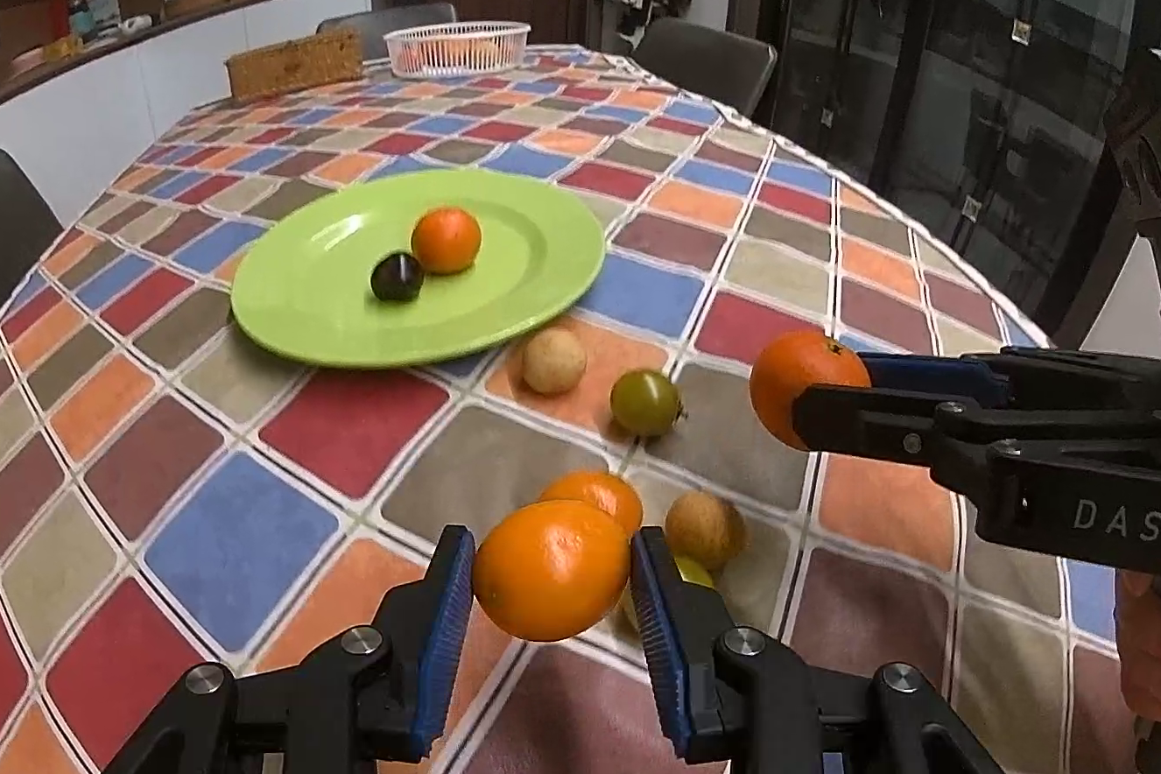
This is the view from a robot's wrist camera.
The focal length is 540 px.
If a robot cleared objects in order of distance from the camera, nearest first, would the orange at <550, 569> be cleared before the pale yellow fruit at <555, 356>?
yes
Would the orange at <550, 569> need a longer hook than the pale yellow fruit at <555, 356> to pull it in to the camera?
no
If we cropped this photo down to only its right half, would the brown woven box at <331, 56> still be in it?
no
